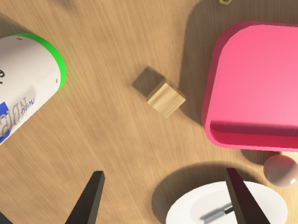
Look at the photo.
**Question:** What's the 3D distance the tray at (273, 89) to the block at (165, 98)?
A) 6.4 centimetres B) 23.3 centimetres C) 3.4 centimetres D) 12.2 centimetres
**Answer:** D)

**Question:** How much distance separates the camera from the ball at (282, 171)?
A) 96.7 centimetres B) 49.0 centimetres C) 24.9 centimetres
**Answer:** C)

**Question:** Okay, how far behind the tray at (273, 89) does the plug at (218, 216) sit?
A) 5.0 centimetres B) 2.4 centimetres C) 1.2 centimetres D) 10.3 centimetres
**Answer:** D)

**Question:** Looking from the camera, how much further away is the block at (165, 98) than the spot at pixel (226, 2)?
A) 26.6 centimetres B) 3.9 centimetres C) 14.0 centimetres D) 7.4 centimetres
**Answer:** B)

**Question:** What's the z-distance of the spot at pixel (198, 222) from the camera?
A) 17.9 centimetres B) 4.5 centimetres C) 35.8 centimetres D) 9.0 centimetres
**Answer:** C)

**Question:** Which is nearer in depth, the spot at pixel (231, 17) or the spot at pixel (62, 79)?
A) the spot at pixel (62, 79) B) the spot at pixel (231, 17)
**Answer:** B)

